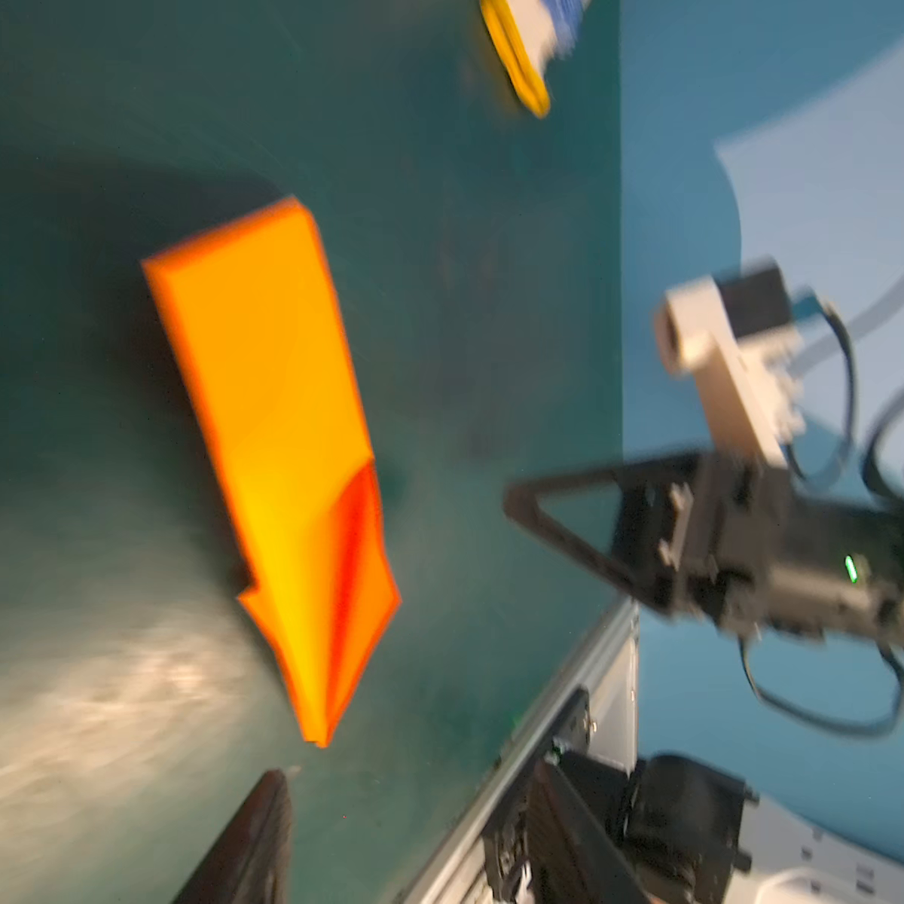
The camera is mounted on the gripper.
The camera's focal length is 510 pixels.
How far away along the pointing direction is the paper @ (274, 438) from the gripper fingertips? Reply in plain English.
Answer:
Measured along the approach axis, the fingertips are short of the paper @ (274, 438) by 10 cm.
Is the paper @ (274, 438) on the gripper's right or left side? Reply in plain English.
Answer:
The lateral correction needed for the paper @ (274, 438) is to the left.
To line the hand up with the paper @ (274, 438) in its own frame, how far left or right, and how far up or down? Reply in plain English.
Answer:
In the gripper's own frame, pointing the fingers straight at the paper @ (274, 438) calls for a shift of 5 cm left and 2 cm up.
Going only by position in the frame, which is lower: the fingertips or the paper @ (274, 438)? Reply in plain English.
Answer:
In the frame, the fingertips appear lower than the paper @ (274, 438).
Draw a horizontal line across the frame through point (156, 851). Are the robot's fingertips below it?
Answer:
No.
